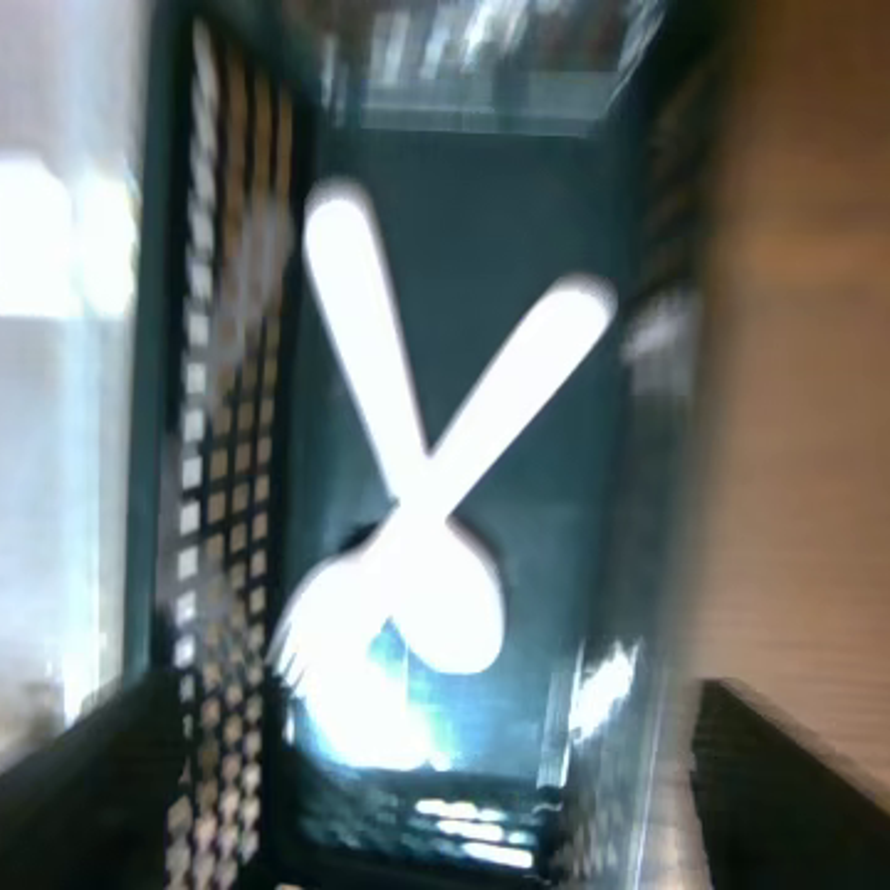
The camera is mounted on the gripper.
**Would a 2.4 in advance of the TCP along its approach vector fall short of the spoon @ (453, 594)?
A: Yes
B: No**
A

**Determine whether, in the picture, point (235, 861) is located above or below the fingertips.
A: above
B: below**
B

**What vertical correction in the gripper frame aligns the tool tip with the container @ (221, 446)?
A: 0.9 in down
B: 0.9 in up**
A

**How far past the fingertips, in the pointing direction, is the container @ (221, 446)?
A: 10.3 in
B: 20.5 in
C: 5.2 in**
C

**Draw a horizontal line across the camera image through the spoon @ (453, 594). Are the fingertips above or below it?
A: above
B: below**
B

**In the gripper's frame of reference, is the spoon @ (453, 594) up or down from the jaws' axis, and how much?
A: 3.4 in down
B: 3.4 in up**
A

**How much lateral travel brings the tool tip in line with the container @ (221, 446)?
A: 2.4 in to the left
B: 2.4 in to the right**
A

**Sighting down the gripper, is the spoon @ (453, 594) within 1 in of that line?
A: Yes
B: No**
B

